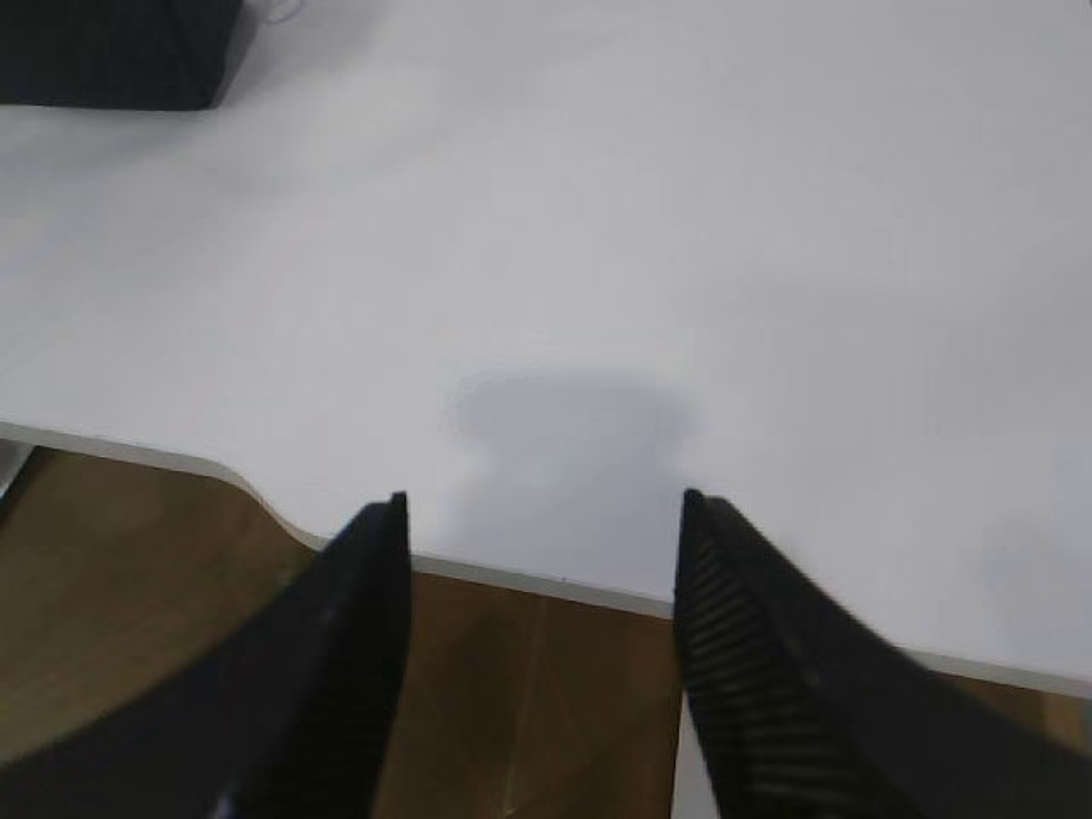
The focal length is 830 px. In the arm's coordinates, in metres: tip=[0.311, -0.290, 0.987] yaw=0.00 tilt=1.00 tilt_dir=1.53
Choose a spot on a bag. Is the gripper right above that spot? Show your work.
Bag: pixel (111, 52)
Spot straight below the gripper: (497, 766)
Offset right in the image ~ -0.209 m
Offset up in the image ~ 0.351 m
Image right, in the arm's axes = (cos(yaw), sin(yaw)) = (cos(0.00), sin(0.00)) = (1.000, 0.000)
Image up, in the arm's axes = (-sin(yaw), cos(yaw)) = (0.000, 1.000)
Move = offset right * image right + offset up * image up = -0.209 * (1.000, 0.000) + 0.351 * (0.000, 1.000) = (-0.209, 0.351) m
Target = tip + move = (0.311, -0.290) + (-0.209, 0.351) = (0.102, 0.061) m
Length of the move = sqrt((-0.209)**2 + 0.351**2) = 0.409 m
Lined up (within 0.02 m)? 0.409 >= 0.02, so no
